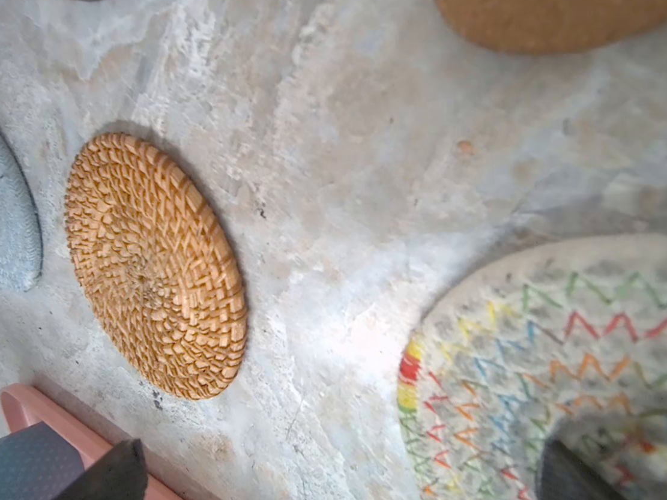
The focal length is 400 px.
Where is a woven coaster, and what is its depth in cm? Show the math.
Location: (156, 274)
Endpoints: (93, 139), (218, 393)
Size in the image = sqrt((218 - 93)^2 + (393 - 139)^2) = 283 px
Physical size ≈ 10.4 cm
Depth = focal length * physical size / size in the image = 400 * 10.4 / 283 = 14.7 cm
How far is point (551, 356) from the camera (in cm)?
8.8
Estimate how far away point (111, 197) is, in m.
0.16
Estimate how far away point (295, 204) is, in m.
0.12
